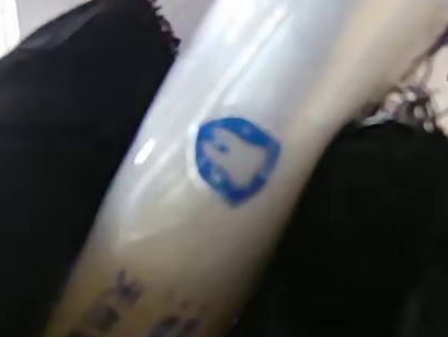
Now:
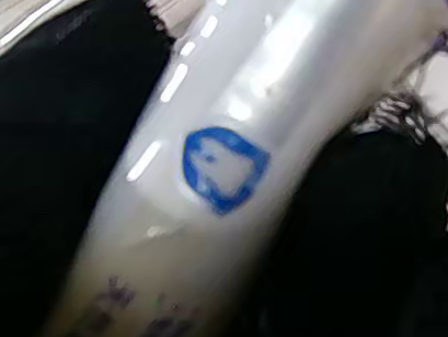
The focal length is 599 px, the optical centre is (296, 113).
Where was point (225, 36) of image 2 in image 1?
moved
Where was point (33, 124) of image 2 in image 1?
on the gripper
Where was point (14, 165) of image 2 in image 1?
on the gripper
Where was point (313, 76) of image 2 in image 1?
moved
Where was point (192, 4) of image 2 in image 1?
out of view
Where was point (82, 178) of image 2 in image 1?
on the gripper
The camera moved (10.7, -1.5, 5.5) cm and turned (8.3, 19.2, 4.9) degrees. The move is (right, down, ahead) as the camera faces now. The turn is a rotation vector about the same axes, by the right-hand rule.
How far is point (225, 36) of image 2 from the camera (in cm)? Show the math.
Same point in image 1: it moved, so can't triangulate
Depth by eye: about 7.0 cm
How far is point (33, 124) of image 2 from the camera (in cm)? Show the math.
Same point in image 1: it moves with the camera, so can't triangulate
Depth by eye: about 7.0 cm
